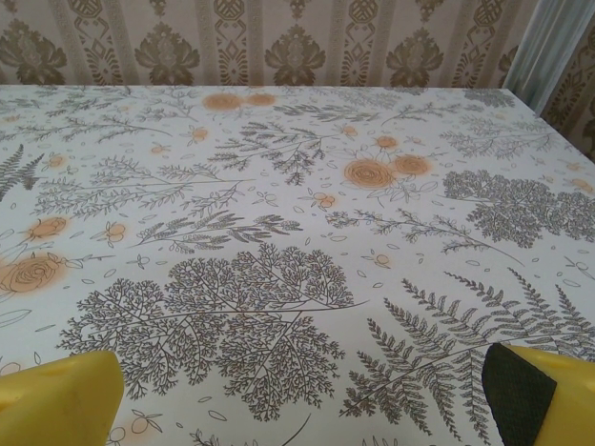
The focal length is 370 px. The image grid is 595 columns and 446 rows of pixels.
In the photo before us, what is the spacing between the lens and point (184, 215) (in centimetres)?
25.9

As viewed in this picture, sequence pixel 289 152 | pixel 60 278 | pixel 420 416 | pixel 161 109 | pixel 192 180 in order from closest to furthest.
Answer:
pixel 420 416 < pixel 60 278 < pixel 192 180 < pixel 289 152 < pixel 161 109

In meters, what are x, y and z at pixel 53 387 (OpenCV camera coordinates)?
(-0.047, 0.032, 0.071)

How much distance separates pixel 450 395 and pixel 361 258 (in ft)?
0.302

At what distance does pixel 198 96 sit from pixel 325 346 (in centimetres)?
30.5

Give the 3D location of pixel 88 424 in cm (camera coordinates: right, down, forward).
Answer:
(-4.5, 4.4, 8.0)

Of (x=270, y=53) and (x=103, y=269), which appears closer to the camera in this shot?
(x=103, y=269)

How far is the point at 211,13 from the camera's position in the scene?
14.95 inches

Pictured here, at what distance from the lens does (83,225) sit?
24.9 centimetres

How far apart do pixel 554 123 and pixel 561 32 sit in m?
0.096

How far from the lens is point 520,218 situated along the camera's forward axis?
10.70 inches

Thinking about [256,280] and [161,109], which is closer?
[256,280]

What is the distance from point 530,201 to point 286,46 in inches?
11.38

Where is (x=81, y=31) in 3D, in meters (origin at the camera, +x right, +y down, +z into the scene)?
(-0.221, -0.196, 0.380)

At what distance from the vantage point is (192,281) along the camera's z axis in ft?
0.716

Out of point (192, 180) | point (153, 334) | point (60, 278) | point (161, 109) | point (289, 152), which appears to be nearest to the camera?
point (153, 334)

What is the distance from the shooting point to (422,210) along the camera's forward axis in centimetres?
27.4

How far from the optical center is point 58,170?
0.956 feet

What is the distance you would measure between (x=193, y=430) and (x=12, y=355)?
0.099 m

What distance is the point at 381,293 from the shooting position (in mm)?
218

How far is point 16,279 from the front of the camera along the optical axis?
8.42 inches

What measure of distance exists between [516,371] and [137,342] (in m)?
0.171
